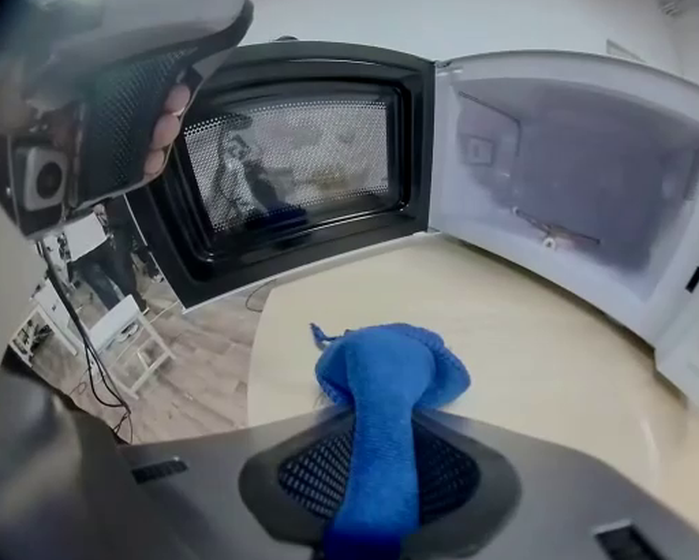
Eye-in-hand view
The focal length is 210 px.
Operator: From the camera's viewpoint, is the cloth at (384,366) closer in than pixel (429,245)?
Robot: Yes
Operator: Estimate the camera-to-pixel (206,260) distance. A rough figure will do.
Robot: 21 centimetres
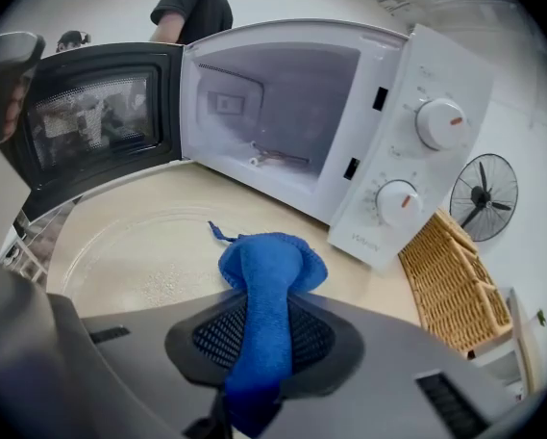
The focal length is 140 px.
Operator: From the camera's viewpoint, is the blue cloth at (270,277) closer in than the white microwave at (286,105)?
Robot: Yes
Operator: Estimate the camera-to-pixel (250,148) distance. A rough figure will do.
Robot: 36 centimetres
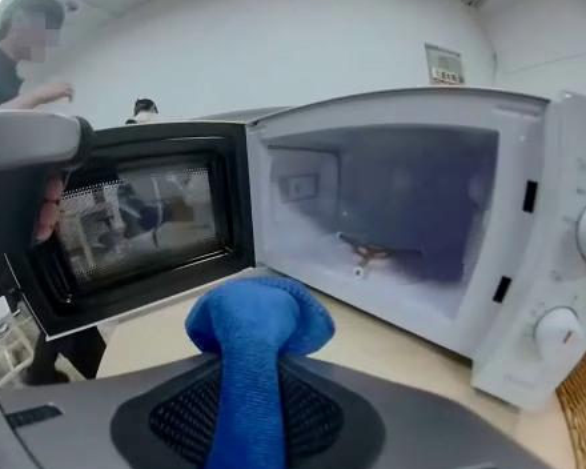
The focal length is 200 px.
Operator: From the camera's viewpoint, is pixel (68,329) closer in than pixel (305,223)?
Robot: Yes
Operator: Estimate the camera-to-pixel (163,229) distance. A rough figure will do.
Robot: 25 centimetres
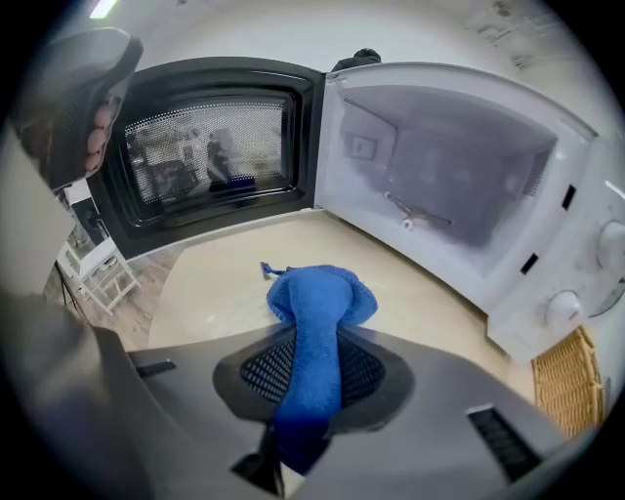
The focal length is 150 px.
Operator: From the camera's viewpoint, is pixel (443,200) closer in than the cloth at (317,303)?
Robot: No
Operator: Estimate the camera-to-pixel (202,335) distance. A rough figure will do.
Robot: 11 centimetres
